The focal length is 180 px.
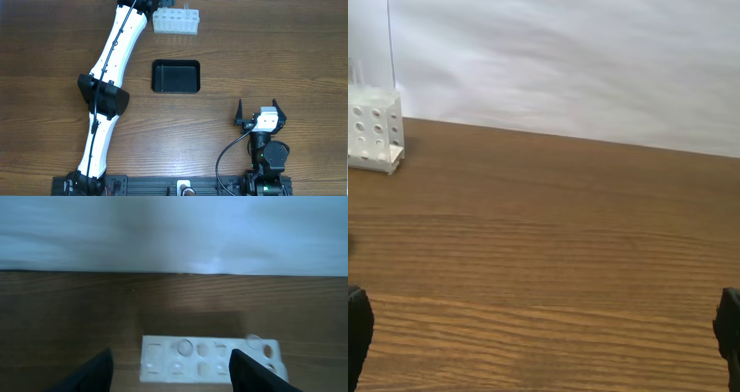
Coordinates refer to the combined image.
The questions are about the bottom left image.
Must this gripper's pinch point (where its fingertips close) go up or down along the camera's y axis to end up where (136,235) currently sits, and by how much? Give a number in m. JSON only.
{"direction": "up", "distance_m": 0.122}

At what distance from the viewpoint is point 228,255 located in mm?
307

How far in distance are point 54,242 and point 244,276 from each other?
0.35 meters

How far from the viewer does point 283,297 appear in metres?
0.35

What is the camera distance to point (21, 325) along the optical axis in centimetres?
29.8

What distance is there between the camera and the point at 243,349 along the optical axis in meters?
0.22

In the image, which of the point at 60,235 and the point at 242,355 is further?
the point at 60,235

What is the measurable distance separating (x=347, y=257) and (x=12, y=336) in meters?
0.60

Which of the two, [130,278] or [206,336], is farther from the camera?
[130,278]

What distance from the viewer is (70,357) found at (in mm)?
286

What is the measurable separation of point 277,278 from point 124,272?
0.32 metres

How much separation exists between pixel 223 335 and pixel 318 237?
21.2 cm

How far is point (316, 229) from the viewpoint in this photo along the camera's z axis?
0.25m

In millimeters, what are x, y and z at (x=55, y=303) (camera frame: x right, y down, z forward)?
(-207, 15, 317)

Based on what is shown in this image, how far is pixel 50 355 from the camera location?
285 millimetres

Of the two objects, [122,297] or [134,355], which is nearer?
[134,355]

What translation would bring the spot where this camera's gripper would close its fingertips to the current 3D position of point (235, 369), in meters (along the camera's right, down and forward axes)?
(0.030, 0.000, -0.014)

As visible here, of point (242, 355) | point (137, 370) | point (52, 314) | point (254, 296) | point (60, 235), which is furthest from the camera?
point (254, 296)

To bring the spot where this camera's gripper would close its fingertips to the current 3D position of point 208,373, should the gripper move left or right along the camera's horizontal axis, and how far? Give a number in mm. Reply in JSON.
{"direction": "right", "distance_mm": 46}

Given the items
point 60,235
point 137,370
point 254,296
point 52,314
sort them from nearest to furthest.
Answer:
point 60,235 < point 137,370 < point 52,314 < point 254,296

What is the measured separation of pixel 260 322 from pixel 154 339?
221mm

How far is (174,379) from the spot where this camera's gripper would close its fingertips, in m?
0.13

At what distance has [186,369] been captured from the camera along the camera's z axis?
212 mm

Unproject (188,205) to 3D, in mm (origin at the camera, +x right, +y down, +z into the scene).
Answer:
(22, -107, 210)

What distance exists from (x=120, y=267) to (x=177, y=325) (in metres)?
0.16

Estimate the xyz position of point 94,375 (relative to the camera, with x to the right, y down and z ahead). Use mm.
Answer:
(-33, 35, 77)

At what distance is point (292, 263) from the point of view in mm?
334
